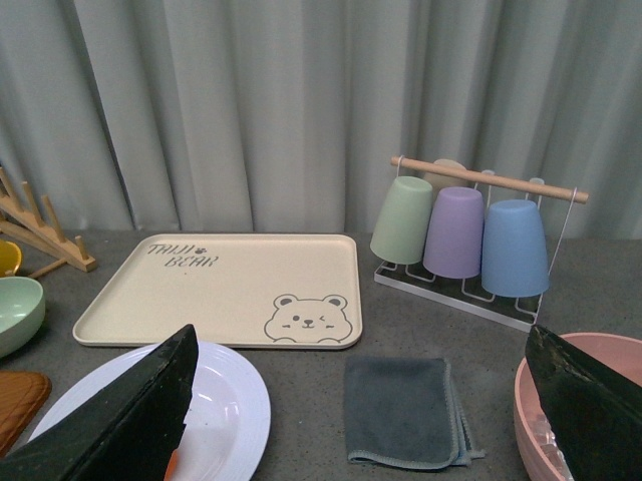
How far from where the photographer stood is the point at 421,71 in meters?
0.644

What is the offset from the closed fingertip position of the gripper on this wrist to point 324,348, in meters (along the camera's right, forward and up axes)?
(-0.004, 0.396, -0.105)

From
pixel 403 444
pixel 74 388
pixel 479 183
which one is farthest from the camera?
pixel 479 183

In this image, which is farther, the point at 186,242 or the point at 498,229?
the point at 186,242

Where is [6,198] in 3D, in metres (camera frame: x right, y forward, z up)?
(-0.567, 0.712, 0.084)

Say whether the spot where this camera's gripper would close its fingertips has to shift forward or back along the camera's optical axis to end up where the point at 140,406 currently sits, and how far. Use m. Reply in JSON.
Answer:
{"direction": "back", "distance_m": 0.028}

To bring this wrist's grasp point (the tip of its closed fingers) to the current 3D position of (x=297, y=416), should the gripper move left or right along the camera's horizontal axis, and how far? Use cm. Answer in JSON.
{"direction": "left", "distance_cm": 3.3}

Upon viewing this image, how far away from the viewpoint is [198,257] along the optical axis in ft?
2.288

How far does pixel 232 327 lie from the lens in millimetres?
539

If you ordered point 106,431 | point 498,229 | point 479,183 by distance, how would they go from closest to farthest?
1. point 106,431
2. point 498,229
3. point 479,183

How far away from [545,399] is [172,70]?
0.683 metres

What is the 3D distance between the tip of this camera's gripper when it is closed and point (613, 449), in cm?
5.6

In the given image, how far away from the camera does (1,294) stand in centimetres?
54.6

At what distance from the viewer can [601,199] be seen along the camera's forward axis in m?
0.712

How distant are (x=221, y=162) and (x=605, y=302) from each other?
24.94 inches

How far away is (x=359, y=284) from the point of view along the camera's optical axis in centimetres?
61.8

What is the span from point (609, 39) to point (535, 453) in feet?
2.025

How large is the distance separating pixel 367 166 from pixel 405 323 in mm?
302

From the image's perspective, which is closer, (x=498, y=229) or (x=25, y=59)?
(x=498, y=229)

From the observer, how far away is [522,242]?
46.8 centimetres

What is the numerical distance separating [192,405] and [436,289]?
36.5 centimetres

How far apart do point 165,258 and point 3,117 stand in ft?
1.183

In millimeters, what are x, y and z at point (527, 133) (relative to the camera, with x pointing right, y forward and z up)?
(340, 655, 185)

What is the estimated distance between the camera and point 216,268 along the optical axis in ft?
2.183

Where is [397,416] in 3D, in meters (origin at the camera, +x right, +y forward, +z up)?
(0.078, 0.405, -0.174)

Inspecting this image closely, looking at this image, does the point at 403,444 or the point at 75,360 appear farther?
the point at 75,360

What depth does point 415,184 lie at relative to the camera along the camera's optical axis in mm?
537
